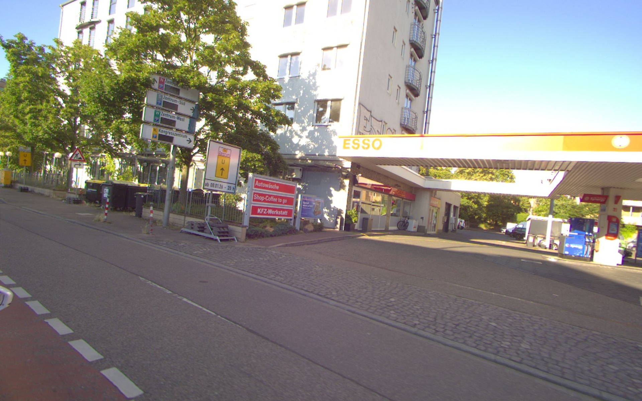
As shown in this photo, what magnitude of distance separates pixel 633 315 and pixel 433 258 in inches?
222

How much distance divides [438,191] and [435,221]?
256 cm

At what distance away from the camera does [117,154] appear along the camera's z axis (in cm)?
2400

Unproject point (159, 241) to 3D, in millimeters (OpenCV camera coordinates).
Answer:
(-4558, 872, 9256)

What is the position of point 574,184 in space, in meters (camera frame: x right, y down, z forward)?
(12.06, -1.12, 15.78)

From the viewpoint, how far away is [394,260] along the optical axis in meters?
10.6

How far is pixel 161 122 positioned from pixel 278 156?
5.09 metres

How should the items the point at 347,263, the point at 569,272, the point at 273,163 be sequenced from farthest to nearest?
the point at 273,163 > the point at 569,272 > the point at 347,263

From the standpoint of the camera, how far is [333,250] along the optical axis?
445 inches

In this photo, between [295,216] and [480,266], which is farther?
[295,216]

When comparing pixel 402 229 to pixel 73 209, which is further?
pixel 402 229

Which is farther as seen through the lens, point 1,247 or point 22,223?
point 22,223

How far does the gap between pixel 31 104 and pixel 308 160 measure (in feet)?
60.5

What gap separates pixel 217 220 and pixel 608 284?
42.8ft

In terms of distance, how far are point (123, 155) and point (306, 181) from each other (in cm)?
1853

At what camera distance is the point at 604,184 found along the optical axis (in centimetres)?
1474

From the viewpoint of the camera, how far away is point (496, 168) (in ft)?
45.8

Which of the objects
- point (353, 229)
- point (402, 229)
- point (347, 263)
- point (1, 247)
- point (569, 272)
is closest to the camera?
point (1, 247)

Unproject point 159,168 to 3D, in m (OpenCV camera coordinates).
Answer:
(-12.43, -3.01, 25.14)

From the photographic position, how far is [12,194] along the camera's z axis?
2060 cm

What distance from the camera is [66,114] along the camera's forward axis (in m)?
19.5

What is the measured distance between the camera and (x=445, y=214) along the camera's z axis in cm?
3561

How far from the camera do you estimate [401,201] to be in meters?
24.3
